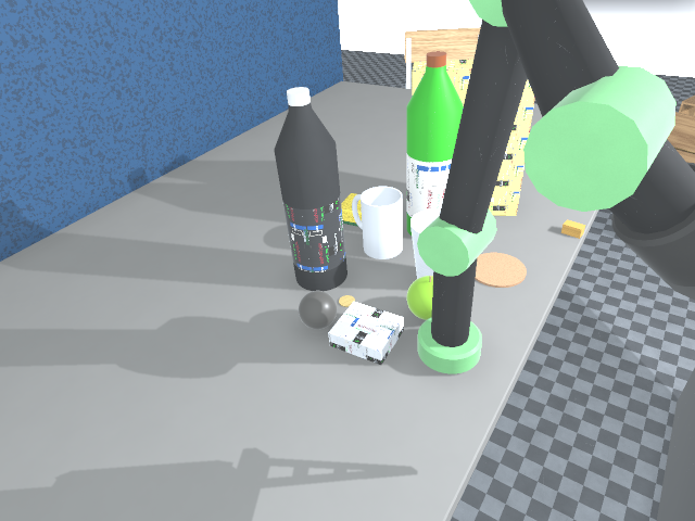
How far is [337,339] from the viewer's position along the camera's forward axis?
2.218 feet

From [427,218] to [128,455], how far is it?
52.3 centimetres

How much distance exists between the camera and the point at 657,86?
27.9 cm

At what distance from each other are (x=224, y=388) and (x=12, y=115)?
67.0 cm

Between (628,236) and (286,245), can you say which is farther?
(286,245)

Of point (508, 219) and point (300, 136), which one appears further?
point (508, 219)

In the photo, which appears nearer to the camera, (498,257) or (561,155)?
(561,155)

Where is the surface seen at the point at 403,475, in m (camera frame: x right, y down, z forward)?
(0.061, 0.235, 0.532)

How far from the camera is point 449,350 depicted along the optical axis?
0.627 m

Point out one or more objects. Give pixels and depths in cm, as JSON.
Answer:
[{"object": "mug", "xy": [380, 221], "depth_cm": 80.6}, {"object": "ball", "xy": [317, 309], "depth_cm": 68.7}, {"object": "coaster", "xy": [500, 270], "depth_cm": 79.8}, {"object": "bottle", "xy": [431, 136], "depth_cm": 76.8}]

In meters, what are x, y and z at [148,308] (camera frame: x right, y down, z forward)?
(-0.326, 0.079, 0.788)

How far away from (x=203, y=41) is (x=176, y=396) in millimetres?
907

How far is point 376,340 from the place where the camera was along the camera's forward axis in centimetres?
66.0

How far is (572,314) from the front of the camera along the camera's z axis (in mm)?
2035

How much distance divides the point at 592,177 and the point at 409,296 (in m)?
0.445

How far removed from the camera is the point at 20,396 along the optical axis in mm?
657

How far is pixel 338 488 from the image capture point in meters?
0.525

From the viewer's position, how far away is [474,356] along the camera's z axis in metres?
0.628
